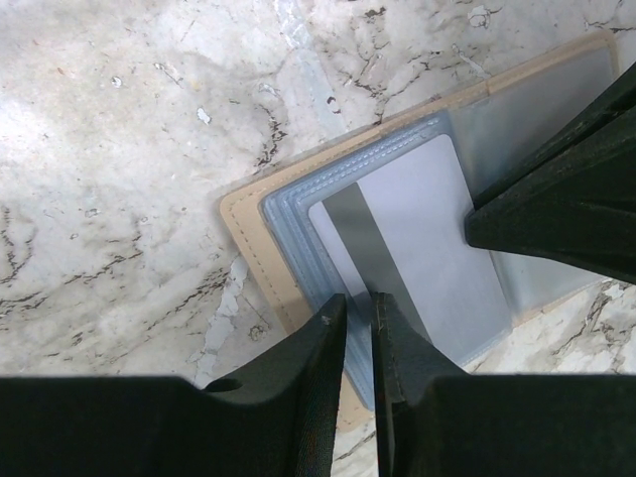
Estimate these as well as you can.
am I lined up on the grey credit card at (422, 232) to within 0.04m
Yep
